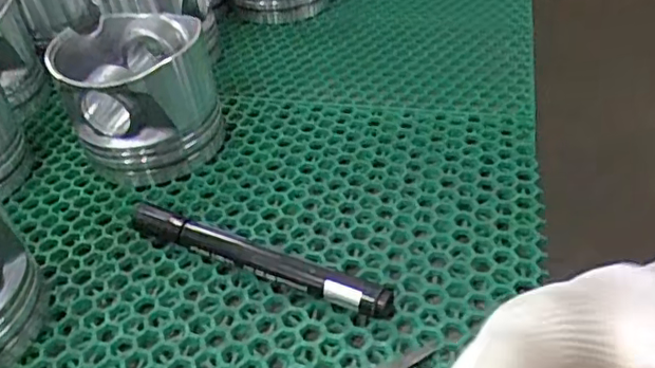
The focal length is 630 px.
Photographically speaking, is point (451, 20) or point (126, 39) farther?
point (451, 20)

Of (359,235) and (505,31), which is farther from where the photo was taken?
(505,31)

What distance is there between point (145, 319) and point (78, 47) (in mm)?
175

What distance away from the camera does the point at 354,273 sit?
0.312m

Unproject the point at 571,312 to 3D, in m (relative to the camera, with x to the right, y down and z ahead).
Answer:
(0.067, 0.035, 0.171)

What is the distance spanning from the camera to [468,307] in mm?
291

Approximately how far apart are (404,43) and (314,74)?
81 millimetres

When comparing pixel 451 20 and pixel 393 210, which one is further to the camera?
pixel 451 20

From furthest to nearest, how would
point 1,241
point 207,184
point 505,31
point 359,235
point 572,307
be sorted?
point 505,31, point 207,184, point 359,235, point 1,241, point 572,307

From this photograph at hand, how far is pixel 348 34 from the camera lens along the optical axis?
0.507 m

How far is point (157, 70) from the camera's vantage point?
13.66 inches

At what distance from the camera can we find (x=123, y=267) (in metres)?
0.325

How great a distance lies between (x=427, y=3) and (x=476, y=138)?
201mm

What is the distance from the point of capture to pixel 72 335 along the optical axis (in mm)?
294

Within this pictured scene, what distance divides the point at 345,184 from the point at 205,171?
0.086m

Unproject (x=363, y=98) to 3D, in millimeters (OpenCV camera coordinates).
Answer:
(25, -59, 432)

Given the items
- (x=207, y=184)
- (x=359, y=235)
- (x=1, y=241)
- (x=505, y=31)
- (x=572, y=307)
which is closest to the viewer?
(x=572, y=307)

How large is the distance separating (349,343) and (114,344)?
108mm

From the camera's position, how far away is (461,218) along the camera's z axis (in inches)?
13.18

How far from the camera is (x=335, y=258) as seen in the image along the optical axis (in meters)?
0.319

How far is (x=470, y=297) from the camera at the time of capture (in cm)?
29.5

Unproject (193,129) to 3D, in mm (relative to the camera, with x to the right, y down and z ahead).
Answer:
(-82, -33, 385)

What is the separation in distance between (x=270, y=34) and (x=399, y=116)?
16.2 centimetres
